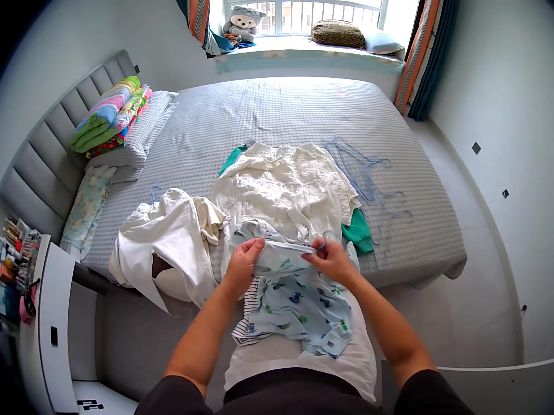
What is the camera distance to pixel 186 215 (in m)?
0.753

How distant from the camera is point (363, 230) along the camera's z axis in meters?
0.668

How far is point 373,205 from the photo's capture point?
749 mm

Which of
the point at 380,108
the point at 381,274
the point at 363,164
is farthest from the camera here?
the point at 380,108

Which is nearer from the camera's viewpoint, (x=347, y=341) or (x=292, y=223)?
(x=347, y=341)

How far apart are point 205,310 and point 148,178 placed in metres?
0.842

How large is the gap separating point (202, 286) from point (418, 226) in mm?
807

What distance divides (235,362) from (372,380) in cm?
36.1

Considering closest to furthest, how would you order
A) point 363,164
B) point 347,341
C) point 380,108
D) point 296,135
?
point 347,341 < point 363,164 < point 296,135 < point 380,108

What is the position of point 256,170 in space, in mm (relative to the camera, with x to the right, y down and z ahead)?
(-80, -143, 824)

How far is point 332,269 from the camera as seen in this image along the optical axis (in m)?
0.414

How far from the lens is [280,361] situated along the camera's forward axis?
38.3 centimetres

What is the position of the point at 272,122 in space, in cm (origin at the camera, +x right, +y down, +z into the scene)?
(-3.2, -44.5, 106.4)

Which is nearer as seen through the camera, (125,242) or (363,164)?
(125,242)

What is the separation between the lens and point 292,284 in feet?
1.817

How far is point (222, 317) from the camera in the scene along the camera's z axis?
347mm

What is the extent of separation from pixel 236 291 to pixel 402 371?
1.165 ft

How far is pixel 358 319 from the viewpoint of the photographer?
0.518 metres

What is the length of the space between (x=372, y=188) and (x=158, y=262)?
864mm

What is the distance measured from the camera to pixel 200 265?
0.646 m

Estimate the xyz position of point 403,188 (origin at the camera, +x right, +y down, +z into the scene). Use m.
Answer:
(0.525, -0.084, 0.782)

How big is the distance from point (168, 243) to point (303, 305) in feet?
1.646
